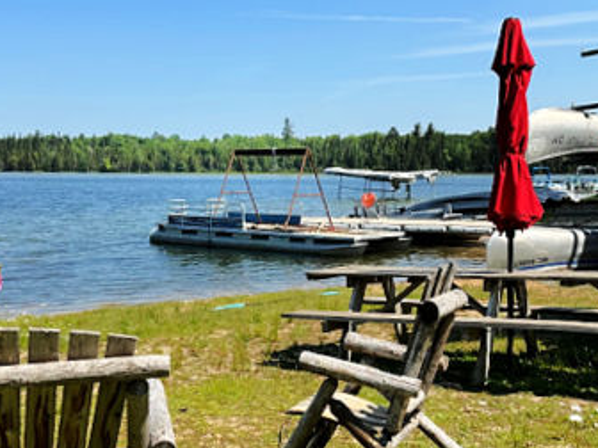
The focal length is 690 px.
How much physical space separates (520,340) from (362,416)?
5.83 meters

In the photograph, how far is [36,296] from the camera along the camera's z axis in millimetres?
21881

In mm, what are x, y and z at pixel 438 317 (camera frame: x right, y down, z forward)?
(834, 564, 4099)

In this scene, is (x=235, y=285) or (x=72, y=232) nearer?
(x=235, y=285)

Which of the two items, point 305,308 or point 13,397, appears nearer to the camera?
point 13,397

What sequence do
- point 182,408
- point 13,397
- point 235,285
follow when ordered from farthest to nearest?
point 235,285 > point 182,408 > point 13,397

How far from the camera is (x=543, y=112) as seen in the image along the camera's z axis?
1210cm

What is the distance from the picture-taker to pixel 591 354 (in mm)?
8271

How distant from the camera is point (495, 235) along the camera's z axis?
9250 millimetres

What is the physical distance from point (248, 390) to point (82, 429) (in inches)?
171

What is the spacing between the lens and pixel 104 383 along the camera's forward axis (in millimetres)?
3092

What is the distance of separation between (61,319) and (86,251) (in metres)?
21.9

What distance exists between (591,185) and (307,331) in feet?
155

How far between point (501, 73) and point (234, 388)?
4.73 meters

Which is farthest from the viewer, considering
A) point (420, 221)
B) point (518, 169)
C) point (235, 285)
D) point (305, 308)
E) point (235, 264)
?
point (420, 221)

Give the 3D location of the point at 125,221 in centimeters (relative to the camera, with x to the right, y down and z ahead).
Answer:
(-1380, -13, 5495)

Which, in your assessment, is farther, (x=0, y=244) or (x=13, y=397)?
(x=0, y=244)

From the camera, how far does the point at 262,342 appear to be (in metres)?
9.96

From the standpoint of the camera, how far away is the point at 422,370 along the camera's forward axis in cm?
435

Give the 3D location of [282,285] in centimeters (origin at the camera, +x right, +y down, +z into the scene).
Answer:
(-61, 224, 2466)

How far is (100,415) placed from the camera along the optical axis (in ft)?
10.6

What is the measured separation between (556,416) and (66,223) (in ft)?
161

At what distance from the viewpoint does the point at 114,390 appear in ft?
10.4
